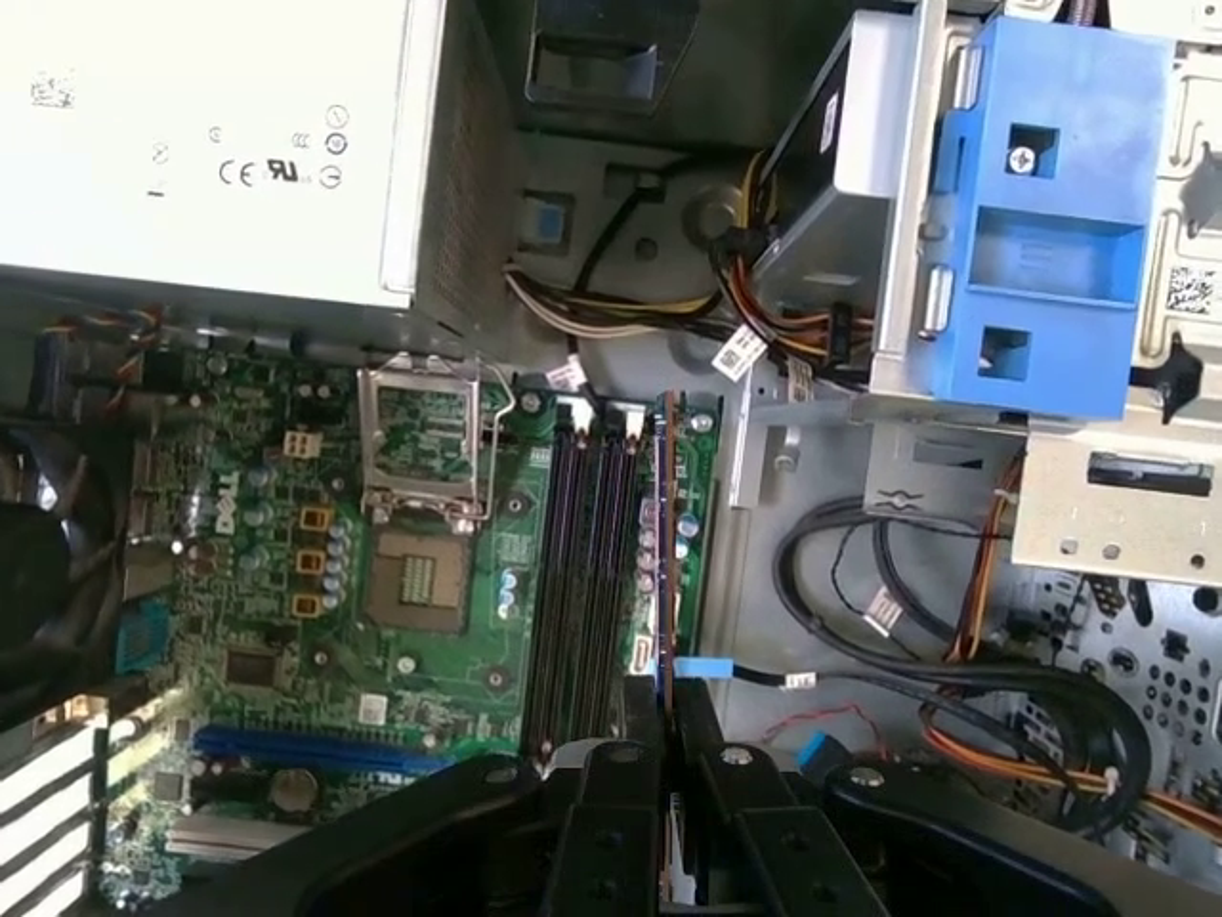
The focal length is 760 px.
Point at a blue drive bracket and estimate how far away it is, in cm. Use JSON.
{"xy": [1045, 167], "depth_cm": 16.2}
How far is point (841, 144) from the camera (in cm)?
16.9
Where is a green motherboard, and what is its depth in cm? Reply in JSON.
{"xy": [350, 654], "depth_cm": 32.1}
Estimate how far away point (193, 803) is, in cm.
32.0
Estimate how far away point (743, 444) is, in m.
0.320
